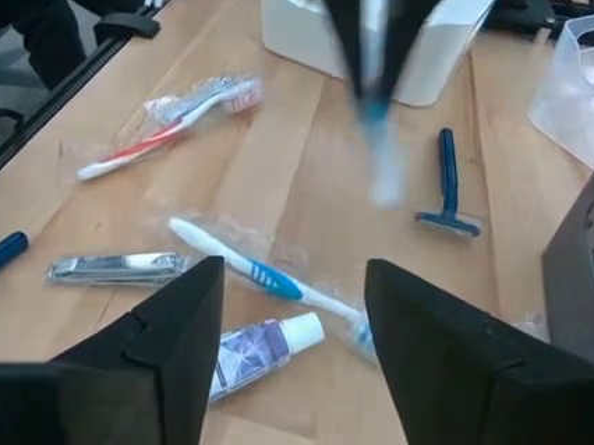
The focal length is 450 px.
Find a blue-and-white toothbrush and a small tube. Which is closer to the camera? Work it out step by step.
Blue-and-white toothbrush: at (275, 282), depth ≈ 25.3 cm
Small tube: at (260, 346), depth ≈ 21.6 cm
Depths: 21.6 < 25.3
Closer to the camera: small tube
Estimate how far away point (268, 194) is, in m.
0.310
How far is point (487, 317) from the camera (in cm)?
7.4
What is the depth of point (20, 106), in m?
0.343
